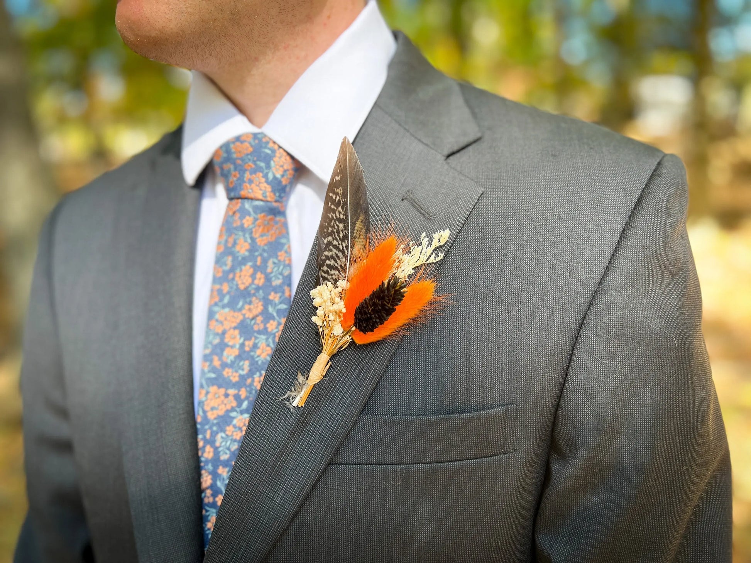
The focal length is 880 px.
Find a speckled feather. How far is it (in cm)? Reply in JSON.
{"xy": [343, 217], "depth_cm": 44.7}
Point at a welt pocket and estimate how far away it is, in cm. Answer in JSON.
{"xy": [430, 438], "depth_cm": 45.4}
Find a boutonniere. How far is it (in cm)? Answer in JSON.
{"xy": [363, 274], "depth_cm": 45.0}
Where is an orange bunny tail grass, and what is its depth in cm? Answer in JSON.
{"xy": [369, 277], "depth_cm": 44.9}
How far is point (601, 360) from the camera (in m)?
0.45
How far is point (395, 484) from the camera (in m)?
0.46
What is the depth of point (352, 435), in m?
0.46
